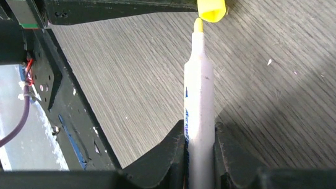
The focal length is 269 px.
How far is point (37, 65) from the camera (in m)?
0.34
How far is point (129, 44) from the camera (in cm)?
20.3
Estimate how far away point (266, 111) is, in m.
0.13
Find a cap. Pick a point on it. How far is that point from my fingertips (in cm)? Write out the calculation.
Where the fingertips would meet: at (199, 126), depth ≈ 14.9 cm
Cap: at (212, 7), depth ≈ 12.3 cm
Ahead = object depth - fingertip depth = 12.3 - 14.9 = -2.6 cm
Right of the fingertips ≈ 0.6 cm
Down from the fingertips ≈ -5.8 cm
Total distance = sqrt(ahead^2 + right^2 + down^2) = sqrt((-2.6)^2 + 0.6^2 + (-5.8)^2) = 6.4 cm
